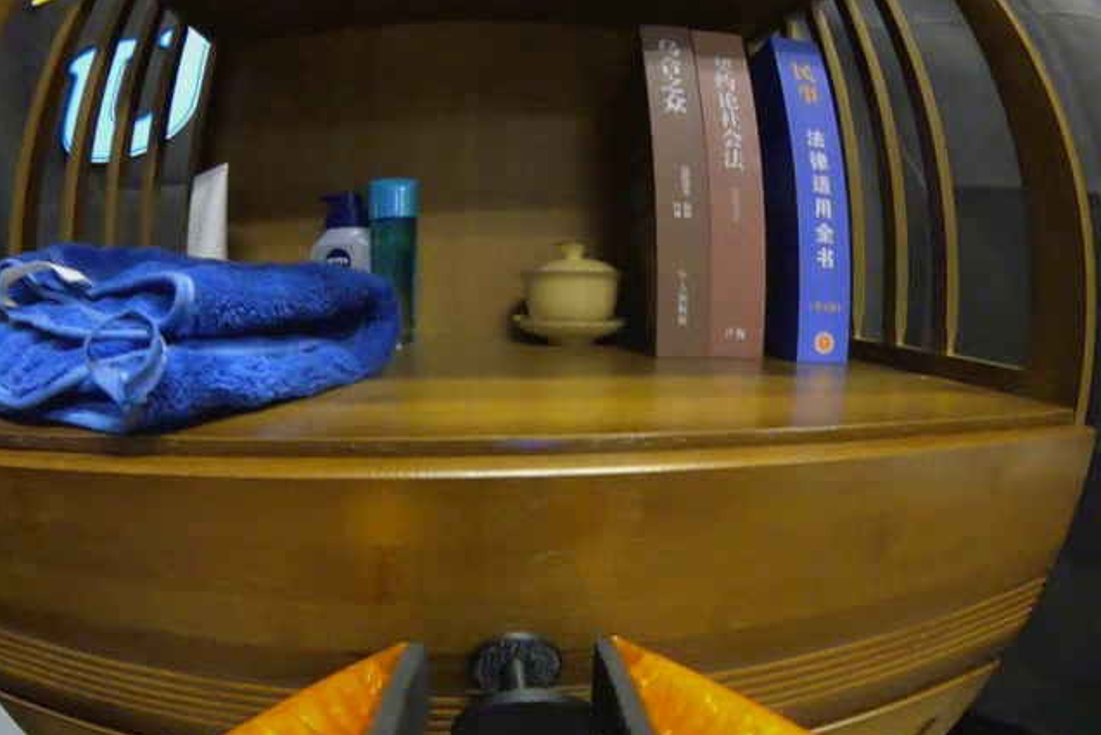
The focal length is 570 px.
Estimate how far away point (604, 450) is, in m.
0.162
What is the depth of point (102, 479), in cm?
13.8
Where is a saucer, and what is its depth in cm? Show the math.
Position in the image: (569, 332)
Endpoints: (518, 328), (612, 332)
Apparent size = sqrt((612 - 518)**2 + (332 - 328)**2) = 94 px
Actual size ~ 6.9 cm
Depth = focal length * actual size / apparent size = 570 * 6.9 / 94 = 41.8 cm
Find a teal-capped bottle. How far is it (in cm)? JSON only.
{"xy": [393, 251], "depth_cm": 39.9}
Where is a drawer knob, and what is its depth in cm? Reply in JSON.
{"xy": [519, 718], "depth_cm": 12.2}
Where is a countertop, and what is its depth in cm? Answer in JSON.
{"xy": [598, 407], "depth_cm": 20.0}
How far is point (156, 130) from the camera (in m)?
0.335
